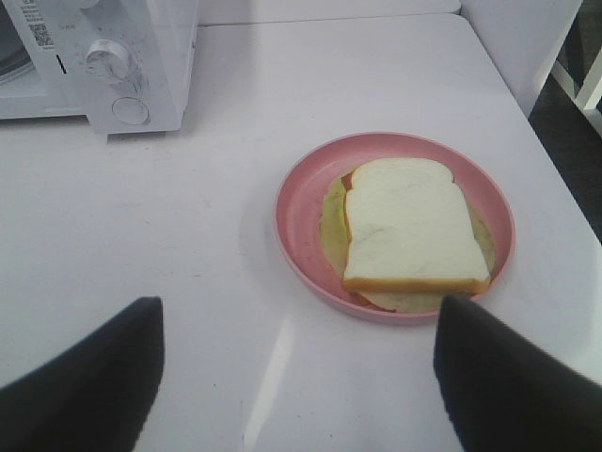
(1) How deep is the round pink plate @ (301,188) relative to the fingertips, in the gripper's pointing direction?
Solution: 335 mm
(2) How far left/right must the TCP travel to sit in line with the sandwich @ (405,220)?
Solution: right: 90 mm
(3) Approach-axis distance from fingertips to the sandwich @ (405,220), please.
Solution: 251 mm
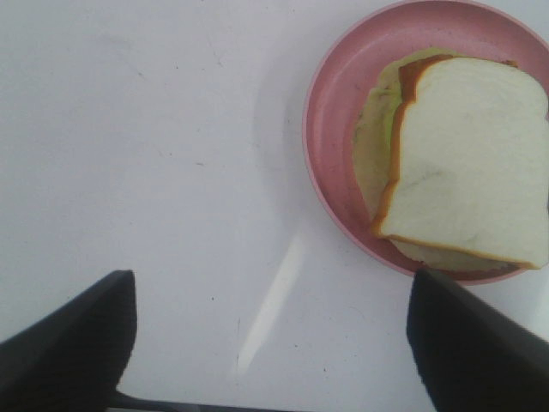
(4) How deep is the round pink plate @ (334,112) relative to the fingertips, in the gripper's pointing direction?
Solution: 228 mm
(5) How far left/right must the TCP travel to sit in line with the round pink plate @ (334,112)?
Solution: right: 50 mm
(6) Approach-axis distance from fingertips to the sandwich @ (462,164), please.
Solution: 166 mm
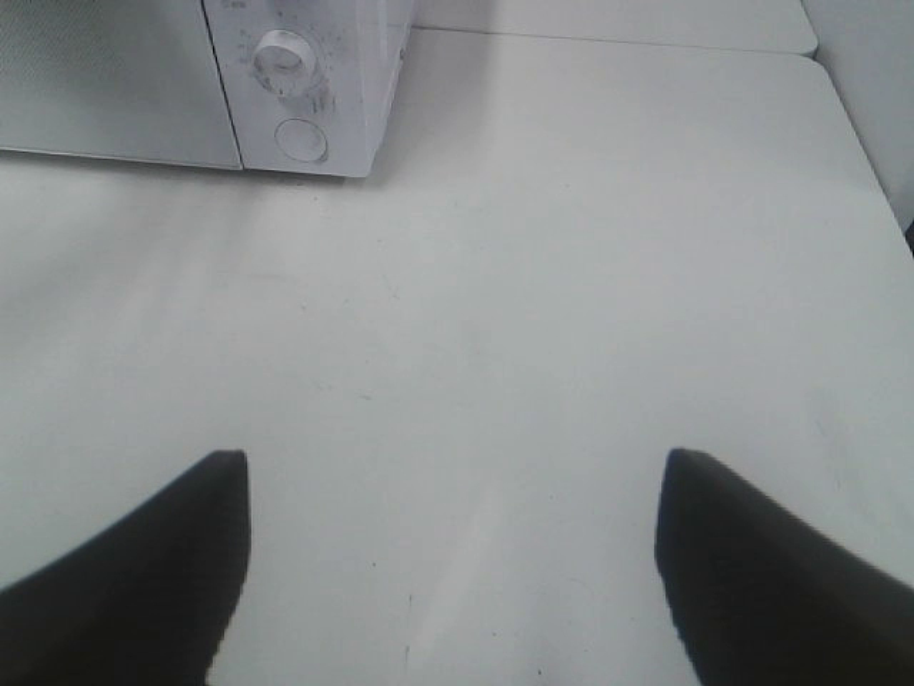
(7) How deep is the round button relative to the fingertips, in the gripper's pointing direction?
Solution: 409 mm
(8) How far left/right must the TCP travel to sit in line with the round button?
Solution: left: 103 mm
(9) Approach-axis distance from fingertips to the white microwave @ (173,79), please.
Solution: 397 mm
